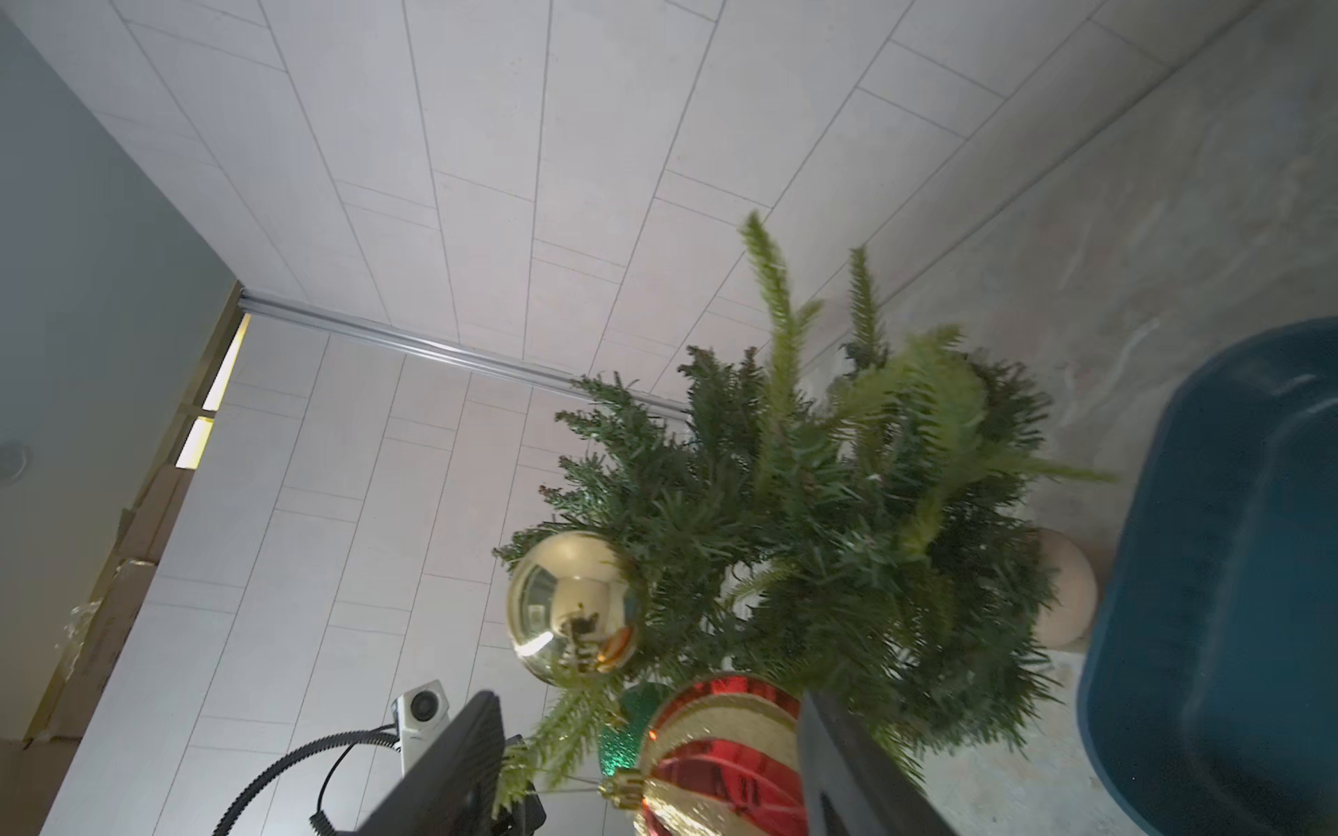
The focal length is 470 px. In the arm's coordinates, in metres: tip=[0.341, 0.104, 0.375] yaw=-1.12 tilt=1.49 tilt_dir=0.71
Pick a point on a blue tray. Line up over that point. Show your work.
Blue tray: at (1178, 689)
Where the gripper would land: right of the image
Gap right in the image ≈ -0.073 m
Gap up in the image ≈ 0.077 m
Image right, in the arm's axes = (cos(yaw), sin(yaw)) = (cos(-1.12), sin(-1.12)) = (0.436, -0.900)
Image up, in the arm's axes = (-sin(yaw), cos(yaw)) = (0.900, 0.436)
Move = gap right × image right + gap up × image up = -0.073 × (0.436, -0.900) + 0.077 × (0.900, 0.436) = (0.037, 0.099) m
New position = tip + move = (0.341, 0.104) + (0.037, 0.099) = (0.378, 0.203) m
Length of the move = √(0.037² + 0.099²) = 0.106 m
Lined up before the move (within 0.02 m)? 0.106 ≥ 0.02, so no
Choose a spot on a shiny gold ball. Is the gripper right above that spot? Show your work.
Shiny gold ball: at (573, 602)
Where the gripper would land: right of the image
Gap right in the image ≈ -0.066 m
Gap up in the image ≈ 0.056 m
Image right, in the arm's axes = (cos(yaw), sin(yaw)) = (cos(-1.12), sin(-1.12)) = (0.436, -0.900)
Image up, in the arm's axes = (-sin(yaw), cos(yaw)) = (0.900, 0.436)
Move = gap right × image right + gap up × image up = -0.066 × (0.436, -0.900) + 0.056 × (0.900, 0.436) = (0.022, 0.084) m
New position = tip + move = (0.341, 0.104) + (0.022, 0.084) = (0.363, 0.188) m
Length of the move = √(0.022² + 0.084²) = 0.087 m
Lined up (within 0.02 m)? 0.087 ≥ 0.02, so no
